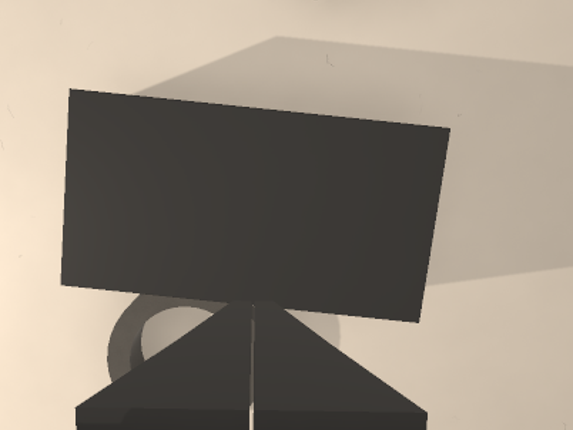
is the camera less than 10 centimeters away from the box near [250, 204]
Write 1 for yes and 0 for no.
0
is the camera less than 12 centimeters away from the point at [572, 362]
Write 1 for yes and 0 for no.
0
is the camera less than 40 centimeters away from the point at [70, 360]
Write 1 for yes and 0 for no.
1
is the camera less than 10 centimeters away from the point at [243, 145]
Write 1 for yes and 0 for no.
0
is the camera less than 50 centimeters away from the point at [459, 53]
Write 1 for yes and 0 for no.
1
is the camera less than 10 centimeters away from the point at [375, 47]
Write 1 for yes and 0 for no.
0
